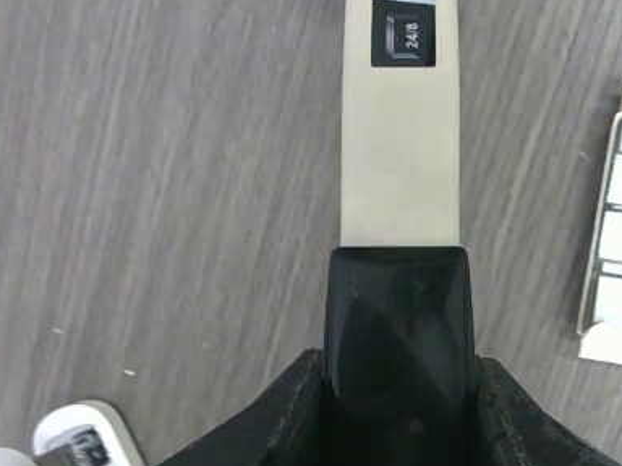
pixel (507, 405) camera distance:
0.105 m
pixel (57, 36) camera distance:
0.221 m
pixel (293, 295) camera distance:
0.200 m
